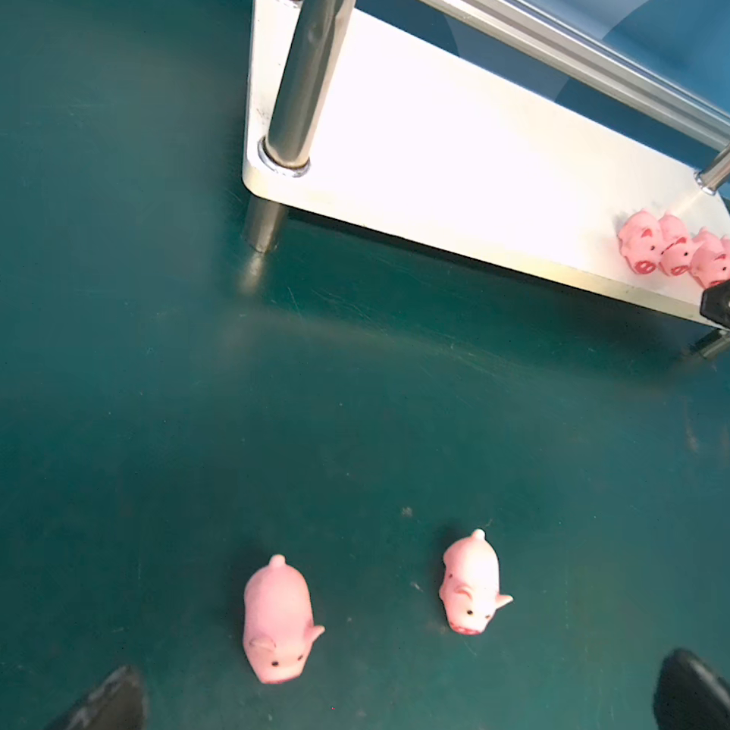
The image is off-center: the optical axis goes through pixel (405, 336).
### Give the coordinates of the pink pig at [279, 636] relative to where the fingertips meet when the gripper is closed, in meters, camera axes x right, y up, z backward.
(-0.051, -0.051, -0.127)

